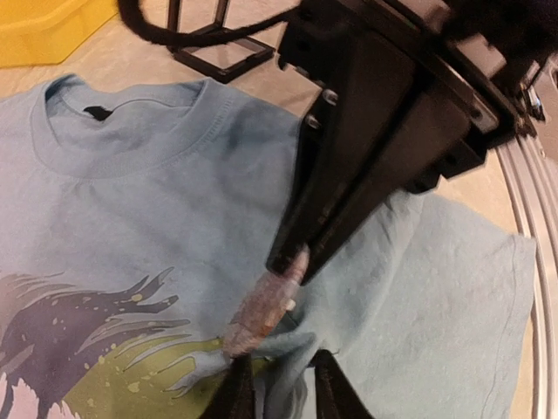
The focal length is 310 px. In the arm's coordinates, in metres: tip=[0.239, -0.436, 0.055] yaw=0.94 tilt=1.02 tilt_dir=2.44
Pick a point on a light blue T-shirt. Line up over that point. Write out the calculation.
Light blue T-shirt: pixel (140, 214)
Going straight down, the gripper lands at: (275, 367)
Error right in the image ≈ -0.074 m
Error up in the image ≈ 0.077 m
Image right, in the arm's axes = (cos(yaw), sin(yaw)) = (cos(0.94), sin(0.94)) = (0.590, 0.808)
Image up, in the arm's axes = (-sin(yaw), cos(yaw)) = (-0.808, 0.590)
Move = error right · image right + error up · image up = -0.074 · (0.590, 0.808) + 0.077 · (-0.808, 0.590) = (-0.106, -0.014) m
New position = tip + move = (0.239, -0.436) + (-0.106, -0.014) = (0.133, -0.450) m
Distance to move = √((-0.106)² + (-0.014)²) = 0.107 m
Lined up before moving (within 0.02 m)? 0.107 ≥ 0.02, so no
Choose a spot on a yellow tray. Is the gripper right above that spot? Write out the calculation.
Yellow tray: pixel (41, 30)
Going straight down, the gripper lands at: (275, 367)
Error right in the image ≈ -0.228 m
Error up in the image ≈ 0.246 m
Image right, in the arm's axes = (cos(yaw), sin(yaw)) = (cos(0.94), sin(0.94)) = (0.590, 0.808)
Image up, in the arm's axes = (-sin(yaw), cos(yaw)) = (-0.808, 0.590)
Move = error right · image right + error up · image up = -0.228 · (0.590, 0.808) + 0.246 · (-0.808, 0.590) = (-0.333, -0.039) m
New position = tip + move = (0.239, -0.436) + (-0.333, -0.039) = (-0.094, -0.475) m
Distance to move = √((-0.333)² + (-0.039)²) = 0.335 m
Lined up (within 0.02 m)? 0.335 ≥ 0.02, so no
